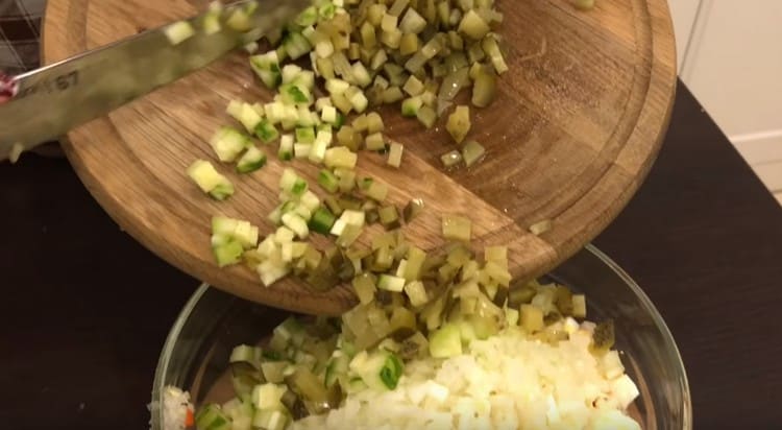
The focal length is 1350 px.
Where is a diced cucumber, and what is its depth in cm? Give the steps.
Location: (377, 368)
Edges: (350, 362), (400, 375)
Size in the image = sqrt((400 - 350)**2 + (375 - 362)**2) = 52 px
Real size ~ 1.7 cm
Distance from the camera = focal length * real size / size in the image = 1350 * 1.7 / 52 = 44.1 cm
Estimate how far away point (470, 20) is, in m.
0.49
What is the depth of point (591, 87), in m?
0.48
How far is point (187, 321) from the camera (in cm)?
48.0
